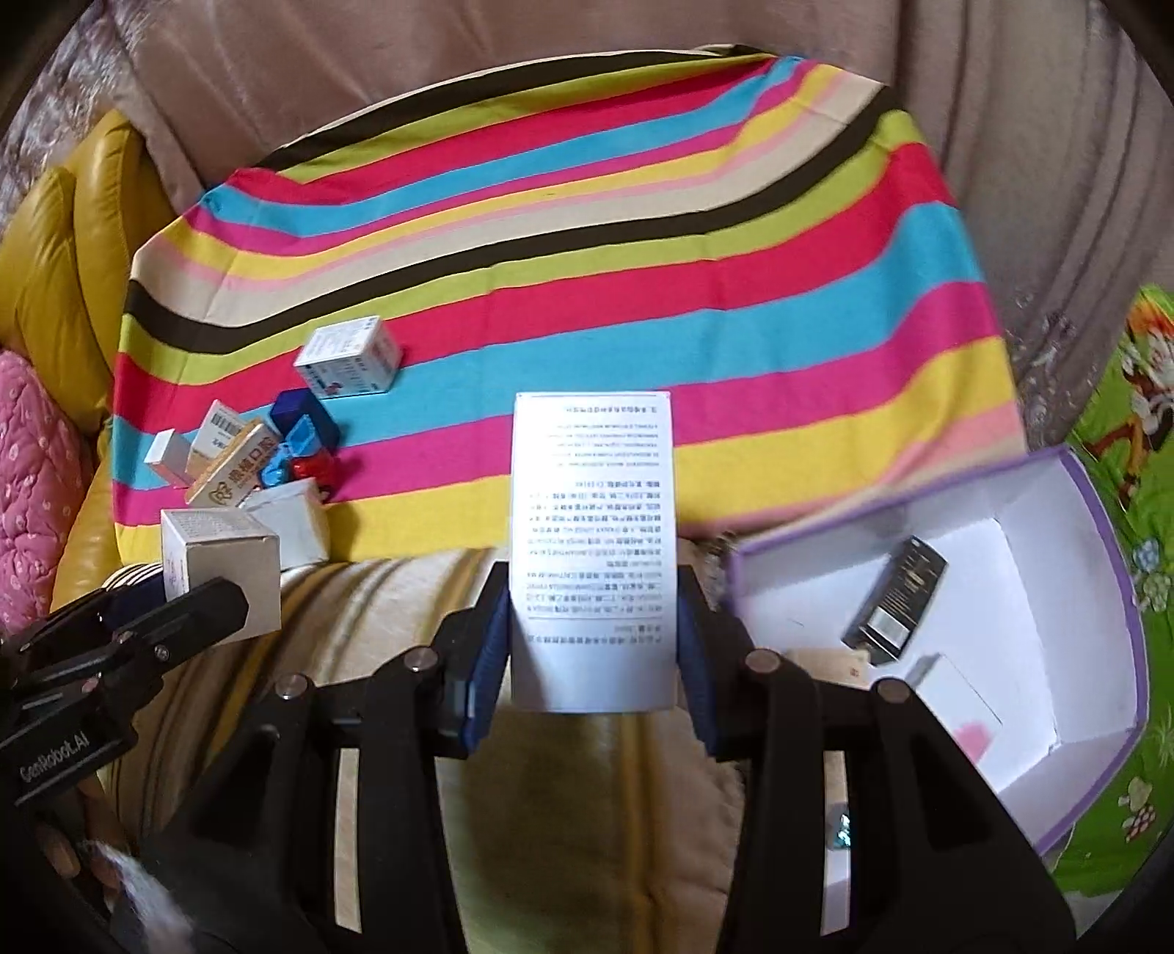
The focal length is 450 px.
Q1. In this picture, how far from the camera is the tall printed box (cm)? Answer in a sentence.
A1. The tall printed box sits about 10.2 cm away.

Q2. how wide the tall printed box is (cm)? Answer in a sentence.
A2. My estimate is 3.9 cm.

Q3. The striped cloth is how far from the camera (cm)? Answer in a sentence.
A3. It's 25.6 cm away.

